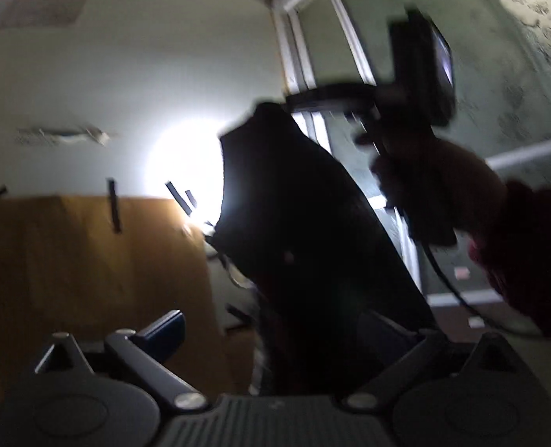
**Between the point at (55,315) and the wooden board @ (72,271), what's the distance (centimeters)? Return JSON.**
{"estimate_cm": 10.3}

**what is distance of the wooden board @ (72,271) to the camera
Use centimeters. Return JSON.**
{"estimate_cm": 50.3}

**Please tell me the depth of the point at (139,312) as seen from the camera. Use centimeters. Return JSON.**
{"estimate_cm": 57.3}

**closest to cam between the point at (156,26) and the point at (266,26)? Return JSON.**
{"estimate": "point at (156,26)"}

**Tell me if the point at (54,179) is nearer to the camera than 100 centimetres. Return JSON.**
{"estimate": true}

**need distance the point at (156,26) to the point at (54,179)
Use centimeters. Return JSON.**
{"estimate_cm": 71.9}

**Estimate how far from the lens the point at (55,315) is. Use centimeters. Return JSON.**
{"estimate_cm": 45.3}

**How far is the point at (117,46) from me, looking through this camera (centimeters)? Return JSON.**
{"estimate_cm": 76.8}

